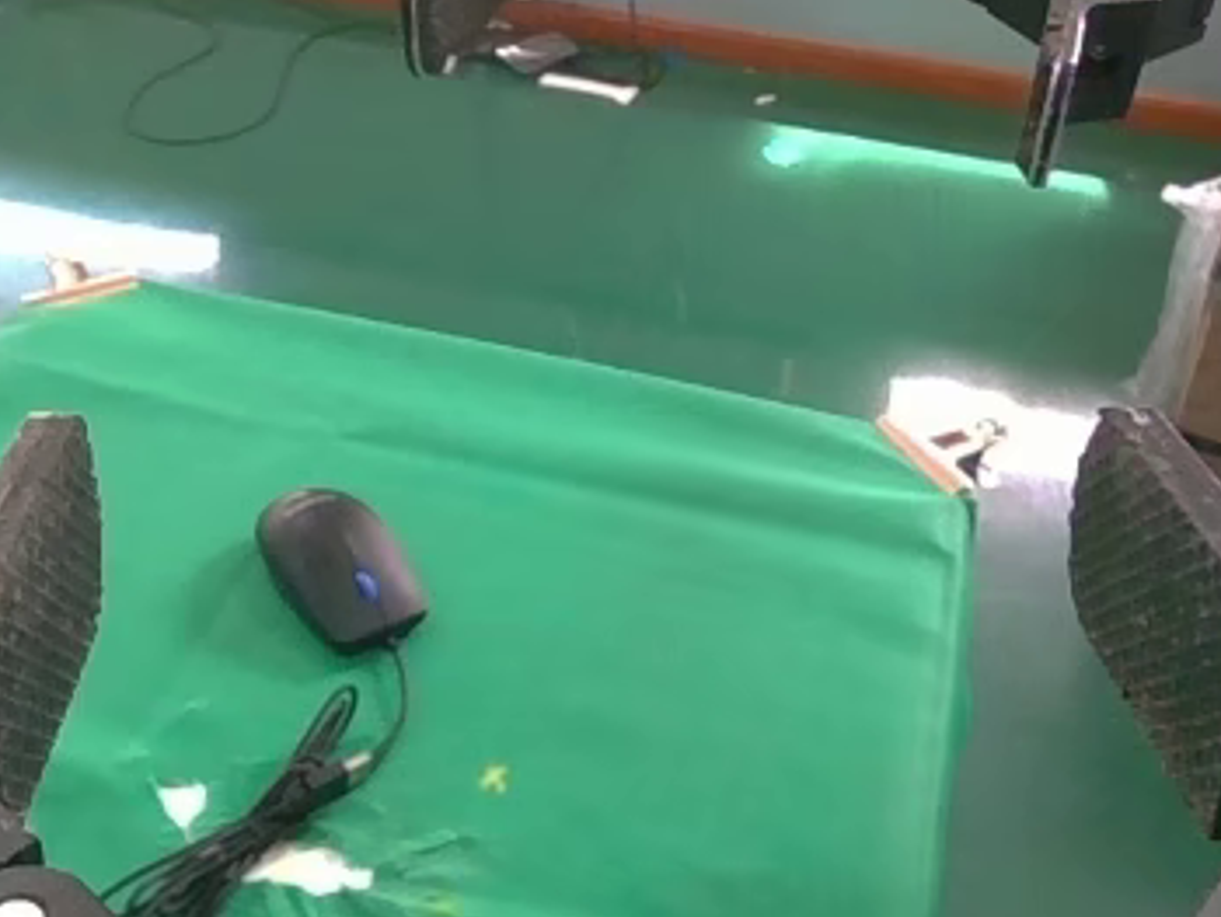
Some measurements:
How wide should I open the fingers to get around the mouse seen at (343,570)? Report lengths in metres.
0.059 metres
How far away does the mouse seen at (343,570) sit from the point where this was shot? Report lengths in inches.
28.4 inches
